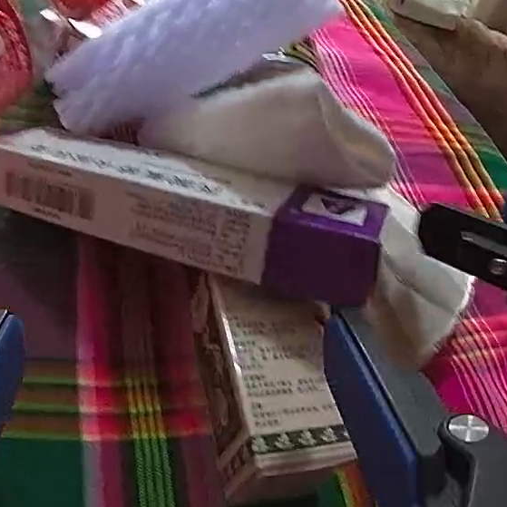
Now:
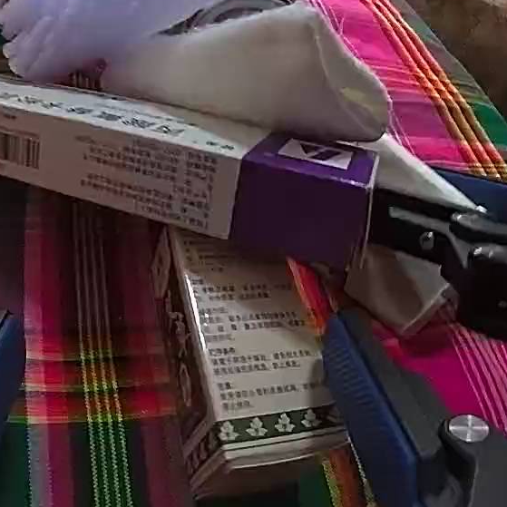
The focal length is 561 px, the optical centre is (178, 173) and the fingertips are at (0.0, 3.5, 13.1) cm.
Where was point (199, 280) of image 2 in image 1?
[234, 317]
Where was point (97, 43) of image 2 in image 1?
[140, 103]
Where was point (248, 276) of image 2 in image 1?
[277, 314]
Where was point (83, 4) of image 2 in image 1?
[130, 68]
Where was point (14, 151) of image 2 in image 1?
[69, 204]
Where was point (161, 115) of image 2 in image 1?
[197, 172]
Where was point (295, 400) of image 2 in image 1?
[316, 419]
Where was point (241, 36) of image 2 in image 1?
[259, 101]
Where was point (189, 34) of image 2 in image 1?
[217, 96]
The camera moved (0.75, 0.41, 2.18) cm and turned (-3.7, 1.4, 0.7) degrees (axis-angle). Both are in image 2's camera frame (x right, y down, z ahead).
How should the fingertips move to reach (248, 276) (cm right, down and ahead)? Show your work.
Match in image 1: (277, 314)
Lens distortion: too large to triangulate
Estimated depth ≈ 13.5 cm
Right of the camera = (x - centre x) · depth / focal length = (248 - 178) · 13.5 / 561 = 1.7 cm
Down from the camera = (y - centre y) · depth / focal length = (276 - 173) · 13.5 / 561 = 2.5 cm
Offset = (right, down, depth) - fingertips = (1.7, 2.5, 13.5) - (0.0, 3.5, 13.1) = (1.7, -1.0, 0.4) cm
Would closing now pinch that exact spot? maybe
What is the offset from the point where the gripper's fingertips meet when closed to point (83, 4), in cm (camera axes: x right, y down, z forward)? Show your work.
Match in image 1: (130, 68)
Lens distortion: too large to triangulate
Estimated depth ≈ 16.8 cm
Right of the camera ≈ -3.0 cm
Down from the camera ≈ -5.3 cm
Offset = (right, down, depth) - fingertips = (-3.0, -5.3, 16.8) - (0.0, 3.5, 13.1) = (-3.0, -8.8, 3.7) cm
Would closing now pinch that exact spot? no
